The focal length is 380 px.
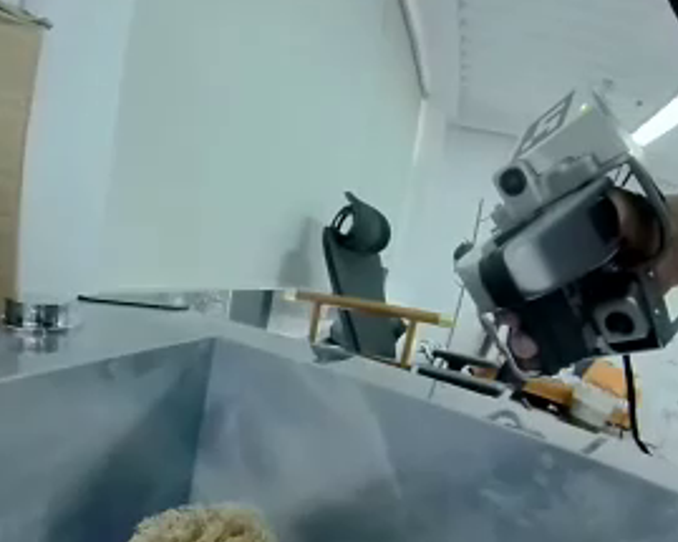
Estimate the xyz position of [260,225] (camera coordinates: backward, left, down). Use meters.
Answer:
(-1.057, 0.206, -0.128)

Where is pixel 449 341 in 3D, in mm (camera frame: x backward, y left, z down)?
(-3384, -961, 569)

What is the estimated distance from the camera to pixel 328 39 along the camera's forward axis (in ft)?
4.421

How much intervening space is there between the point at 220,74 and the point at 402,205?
106.90 inches

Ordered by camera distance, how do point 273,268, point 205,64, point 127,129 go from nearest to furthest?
point 127,129 → point 205,64 → point 273,268

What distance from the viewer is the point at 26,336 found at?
0.437 feet

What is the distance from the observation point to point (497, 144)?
13.604 ft

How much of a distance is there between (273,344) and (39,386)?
0.464ft

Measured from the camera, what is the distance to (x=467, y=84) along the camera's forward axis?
12.625ft

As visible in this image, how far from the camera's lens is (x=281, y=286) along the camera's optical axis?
1252 mm

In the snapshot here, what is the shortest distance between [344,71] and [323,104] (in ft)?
0.869

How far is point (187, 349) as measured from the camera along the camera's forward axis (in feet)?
0.623

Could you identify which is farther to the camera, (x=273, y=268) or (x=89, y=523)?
(x=273, y=268)

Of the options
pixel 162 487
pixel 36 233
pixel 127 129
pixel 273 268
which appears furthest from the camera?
pixel 273 268

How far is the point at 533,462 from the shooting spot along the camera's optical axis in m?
0.168

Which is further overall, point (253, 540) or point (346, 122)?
point (346, 122)

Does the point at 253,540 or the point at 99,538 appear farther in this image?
the point at 99,538

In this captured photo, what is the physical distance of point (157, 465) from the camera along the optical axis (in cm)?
17.5

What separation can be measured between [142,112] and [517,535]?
27.71 inches

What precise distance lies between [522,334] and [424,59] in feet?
11.104

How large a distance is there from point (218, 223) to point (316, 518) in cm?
75.5

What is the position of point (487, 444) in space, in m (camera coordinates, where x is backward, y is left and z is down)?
(-0.174, -0.074, 0.077)

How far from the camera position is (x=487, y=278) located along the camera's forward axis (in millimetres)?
180
